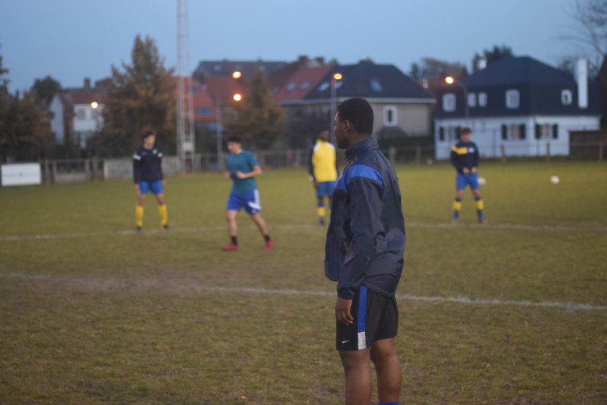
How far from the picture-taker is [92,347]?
6410 mm

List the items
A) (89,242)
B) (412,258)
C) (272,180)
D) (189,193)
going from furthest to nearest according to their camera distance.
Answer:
1. (272,180)
2. (189,193)
3. (89,242)
4. (412,258)

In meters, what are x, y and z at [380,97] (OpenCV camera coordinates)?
(7.53, -10.22, 66.31)

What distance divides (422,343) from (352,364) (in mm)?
2670

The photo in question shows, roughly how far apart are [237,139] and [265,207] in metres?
8.74

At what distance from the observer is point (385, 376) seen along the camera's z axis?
159 inches

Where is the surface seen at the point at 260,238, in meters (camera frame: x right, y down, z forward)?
(-0.89, 0.74, 14.12)

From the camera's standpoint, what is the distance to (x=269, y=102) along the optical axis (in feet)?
194

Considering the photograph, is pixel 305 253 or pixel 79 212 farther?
pixel 79 212

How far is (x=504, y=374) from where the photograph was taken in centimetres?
543

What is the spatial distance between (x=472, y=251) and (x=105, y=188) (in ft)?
84.8

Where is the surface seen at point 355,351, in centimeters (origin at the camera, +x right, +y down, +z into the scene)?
(29, 84, 386)

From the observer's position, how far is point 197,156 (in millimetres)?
47625

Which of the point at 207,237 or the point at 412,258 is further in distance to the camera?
the point at 207,237

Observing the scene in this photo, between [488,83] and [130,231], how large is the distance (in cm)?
5331

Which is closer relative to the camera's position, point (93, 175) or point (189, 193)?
point (189, 193)

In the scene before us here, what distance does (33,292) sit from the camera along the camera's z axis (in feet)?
29.5

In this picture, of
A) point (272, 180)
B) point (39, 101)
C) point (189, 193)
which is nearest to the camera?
point (189, 193)

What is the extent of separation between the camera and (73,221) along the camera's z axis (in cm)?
1812

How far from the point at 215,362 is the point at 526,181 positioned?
24.6m

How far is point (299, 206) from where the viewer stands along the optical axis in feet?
68.6

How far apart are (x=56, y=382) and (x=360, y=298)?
294cm

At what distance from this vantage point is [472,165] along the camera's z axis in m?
14.9
